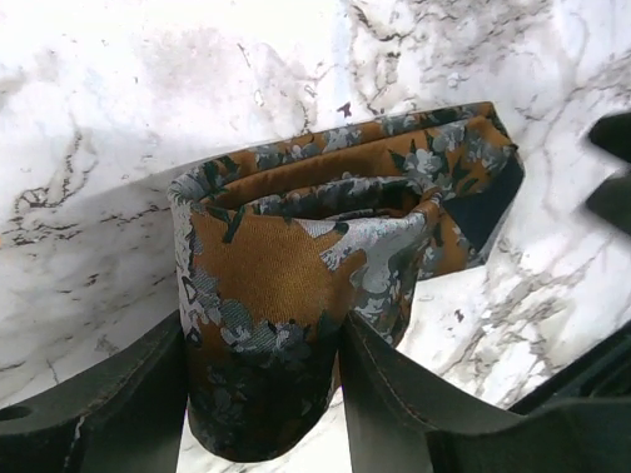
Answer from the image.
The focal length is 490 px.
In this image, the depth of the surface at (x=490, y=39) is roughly 23 cm.
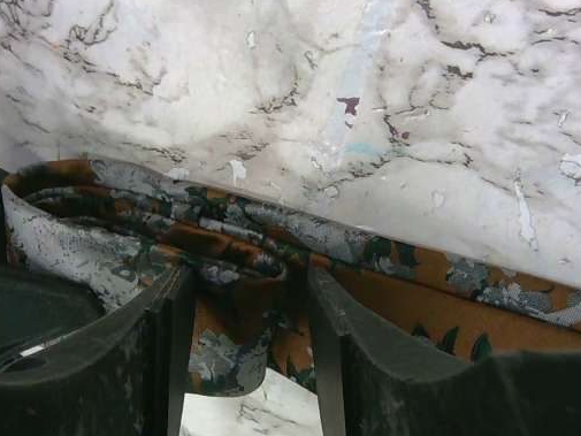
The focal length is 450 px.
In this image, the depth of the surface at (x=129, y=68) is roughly 17 cm.
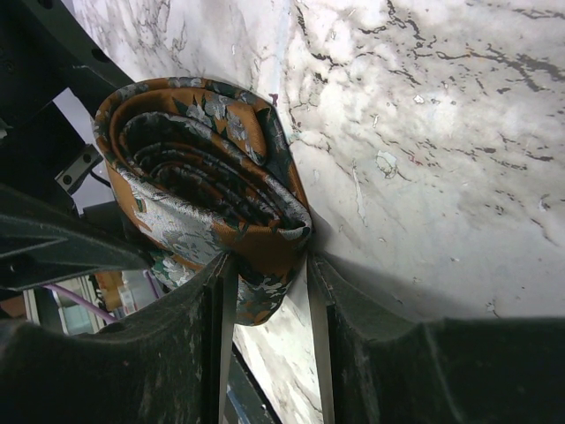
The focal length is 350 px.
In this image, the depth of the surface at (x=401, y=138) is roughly 10 cm.
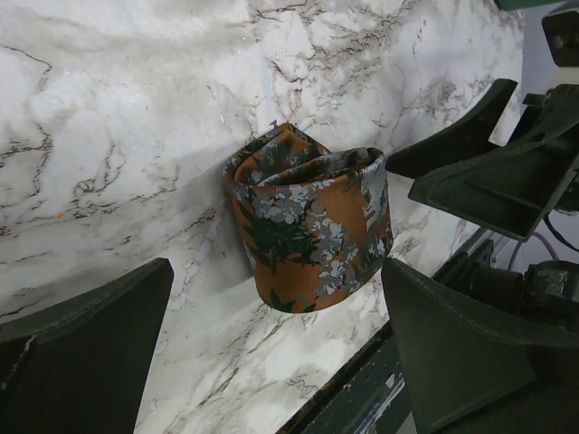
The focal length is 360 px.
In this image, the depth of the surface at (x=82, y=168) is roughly 15 cm.
